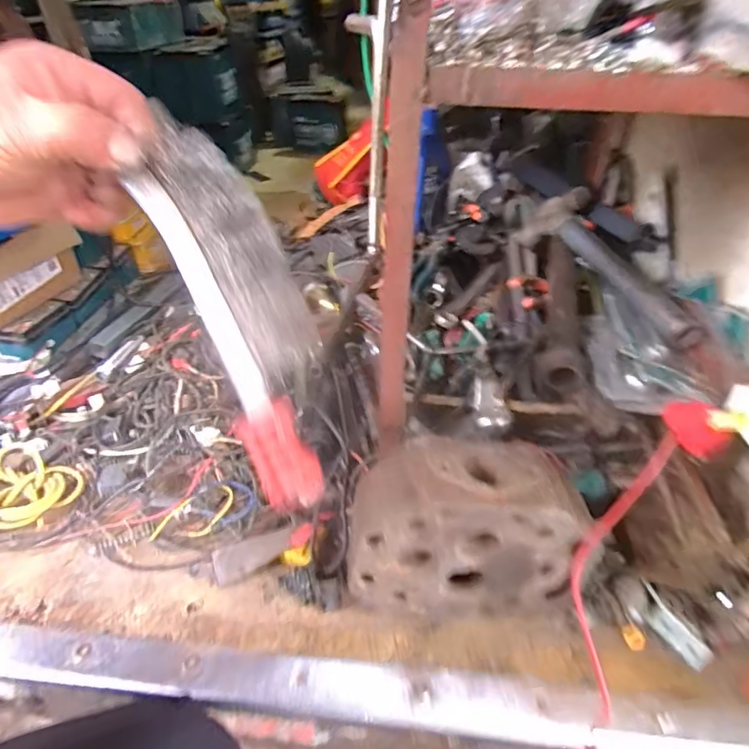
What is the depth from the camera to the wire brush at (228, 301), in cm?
24.2
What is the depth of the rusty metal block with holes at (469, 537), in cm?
47.9
